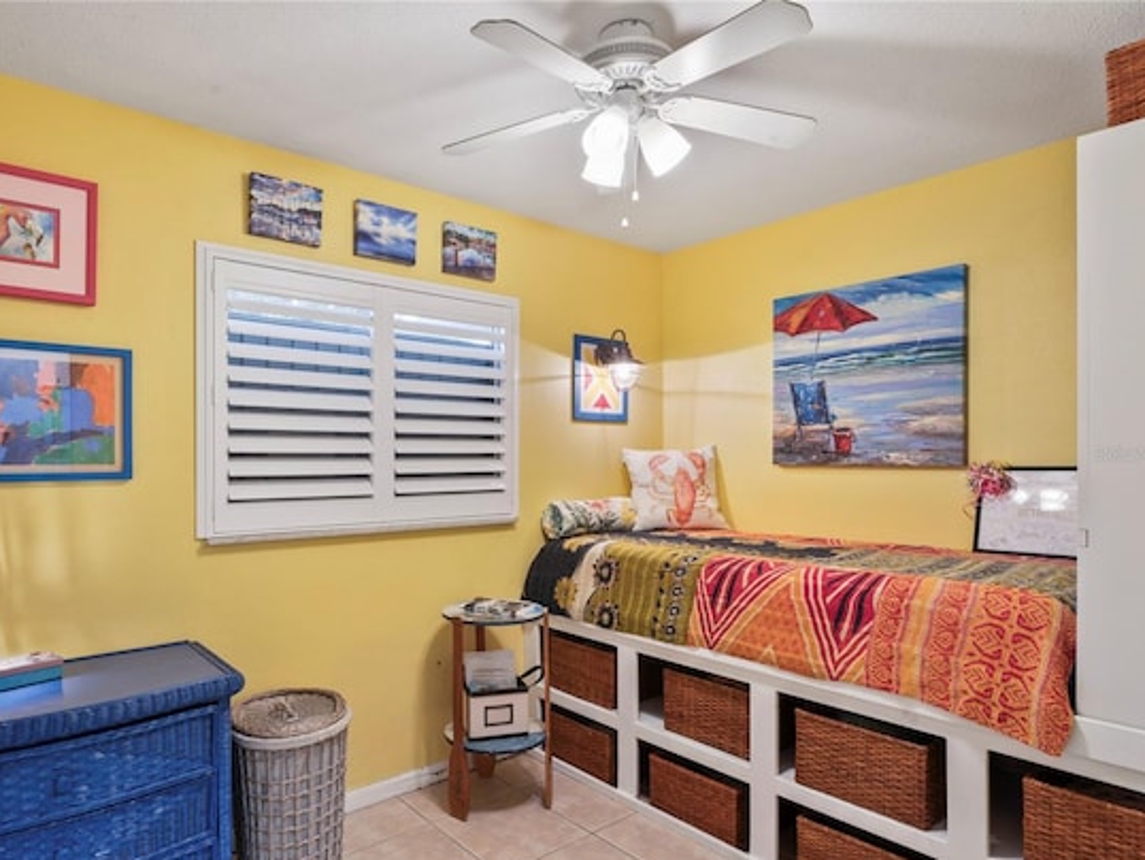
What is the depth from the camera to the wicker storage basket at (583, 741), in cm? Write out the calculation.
Edges: (554, 706), (614, 786)
Actual size parallel to the image plane ≈ 42.1 cm
Size in pixels = √((614 − 554)² + (786 − 706)²) = 100 px
Focal length ≈ 690 px
Depth = focal length × actual size ÷ size in pixels = 690 × 42.1 ÷ 100 = 290.5 cm
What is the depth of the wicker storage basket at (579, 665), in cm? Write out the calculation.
Edges: (551, 631), (614, 709)
Actual size parallel to the image plane ≈ 42.4 cm
Size in pixels = √((614 − 551)² + (709 − 631)²) = 100 px
Depth = focal length × actual size ÷ size in pixels = 690 × 42.4 ÷ 100 = 292.6 cm
